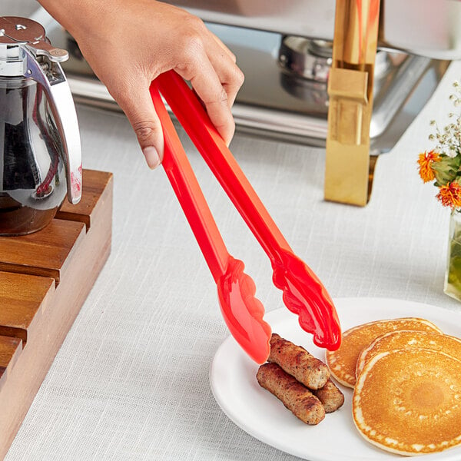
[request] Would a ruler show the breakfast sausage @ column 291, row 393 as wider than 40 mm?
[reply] Nope
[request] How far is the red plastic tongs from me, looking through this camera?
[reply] 1103 mm
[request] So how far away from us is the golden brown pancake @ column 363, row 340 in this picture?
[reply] 1159 mm
